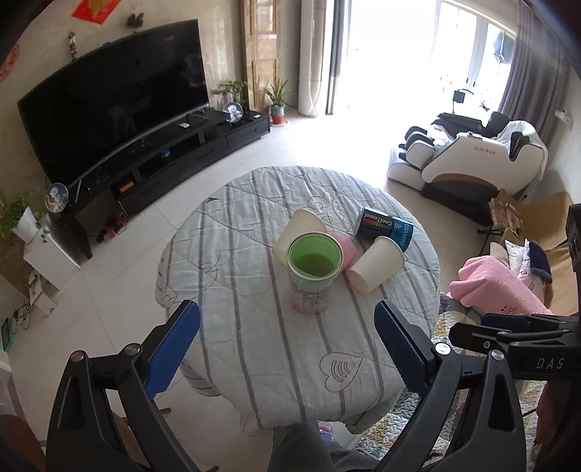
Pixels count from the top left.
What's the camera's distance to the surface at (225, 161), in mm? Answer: Approximately 1838 mm
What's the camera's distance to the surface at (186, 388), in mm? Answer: Approximately 792 mm
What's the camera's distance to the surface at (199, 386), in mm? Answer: Approximately 321 mm
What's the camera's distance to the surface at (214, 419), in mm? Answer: Approximately 714 mm
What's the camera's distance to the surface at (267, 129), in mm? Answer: Approximately 2071 mm
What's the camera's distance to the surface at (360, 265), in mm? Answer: Approximately 350 mm
